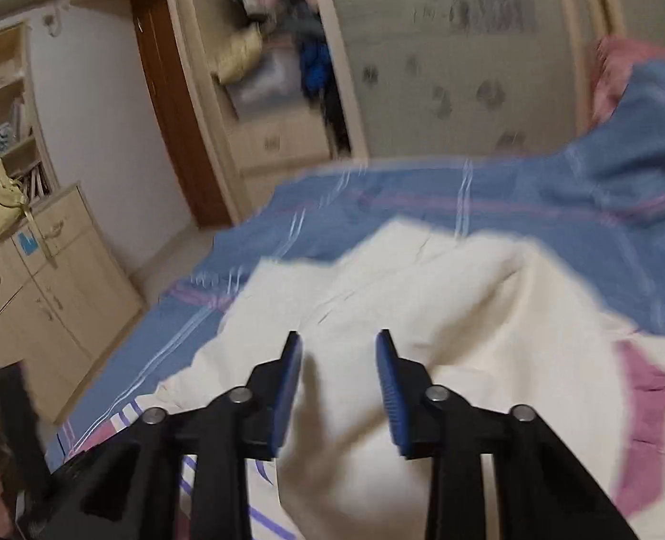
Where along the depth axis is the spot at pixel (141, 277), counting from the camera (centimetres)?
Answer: 175 cm
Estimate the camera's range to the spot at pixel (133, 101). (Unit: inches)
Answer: 57 in
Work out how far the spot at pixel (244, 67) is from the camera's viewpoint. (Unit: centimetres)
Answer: 92 cm
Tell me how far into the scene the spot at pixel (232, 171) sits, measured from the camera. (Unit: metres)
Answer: 1.18 m
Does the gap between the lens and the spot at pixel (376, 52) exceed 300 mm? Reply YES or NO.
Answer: YES
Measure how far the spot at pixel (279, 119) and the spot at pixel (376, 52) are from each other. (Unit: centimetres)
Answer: 48 cm
